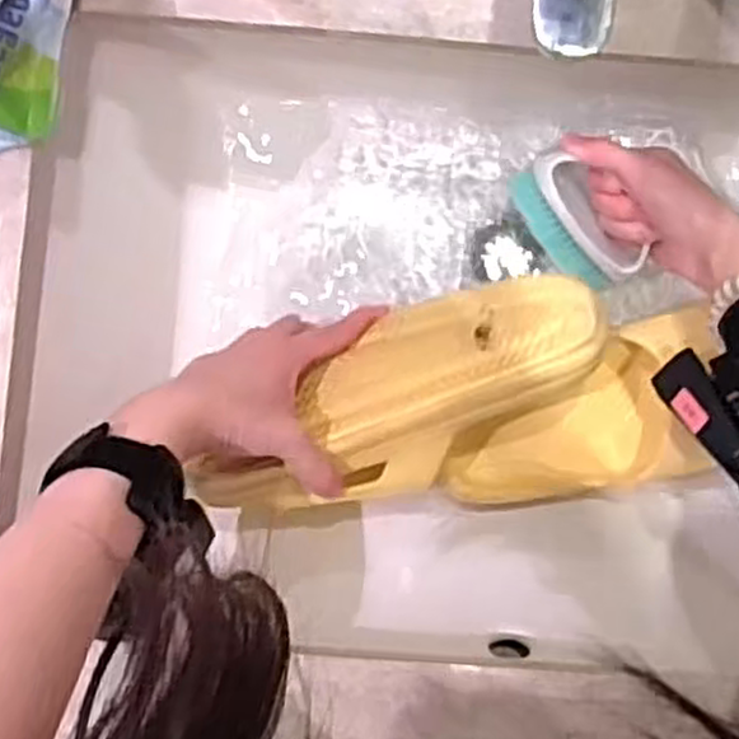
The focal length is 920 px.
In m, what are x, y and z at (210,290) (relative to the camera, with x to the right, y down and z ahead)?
(-0.103, -0.053, 0.616)

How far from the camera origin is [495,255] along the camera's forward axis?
60.7 cm

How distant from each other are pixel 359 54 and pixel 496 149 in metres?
0.111

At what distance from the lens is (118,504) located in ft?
1.331

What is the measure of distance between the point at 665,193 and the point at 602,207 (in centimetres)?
5.9

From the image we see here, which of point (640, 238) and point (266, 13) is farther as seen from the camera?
point (640, 238)

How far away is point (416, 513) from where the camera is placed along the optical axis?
59.9 centimetres

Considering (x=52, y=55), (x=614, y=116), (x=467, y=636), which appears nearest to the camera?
(x=52, y=55)

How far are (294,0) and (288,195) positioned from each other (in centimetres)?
17.8

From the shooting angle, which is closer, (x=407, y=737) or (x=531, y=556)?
(x=407, y=737)

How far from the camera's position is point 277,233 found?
0.626 meters

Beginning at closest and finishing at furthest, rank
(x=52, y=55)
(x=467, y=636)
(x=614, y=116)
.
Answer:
(x=52, y=55) < (x=467, y=636) < (x=614, y=116)

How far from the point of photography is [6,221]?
47.2cm

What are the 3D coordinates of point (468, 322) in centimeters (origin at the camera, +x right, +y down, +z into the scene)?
(5.9, -2.8, 54.2)

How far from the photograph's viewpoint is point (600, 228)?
570 mm

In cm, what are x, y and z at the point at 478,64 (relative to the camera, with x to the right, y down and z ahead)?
(7.3, -20.4, 59.9)

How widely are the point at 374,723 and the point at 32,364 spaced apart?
0.857 feet

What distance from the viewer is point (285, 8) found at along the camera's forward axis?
46.3cm

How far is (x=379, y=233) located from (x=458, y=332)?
12.5 cm

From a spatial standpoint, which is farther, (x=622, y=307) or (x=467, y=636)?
(x=622, y=307)

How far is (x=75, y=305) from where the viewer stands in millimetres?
548

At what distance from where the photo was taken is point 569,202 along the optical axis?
1.857ft

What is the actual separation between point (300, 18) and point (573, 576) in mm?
350
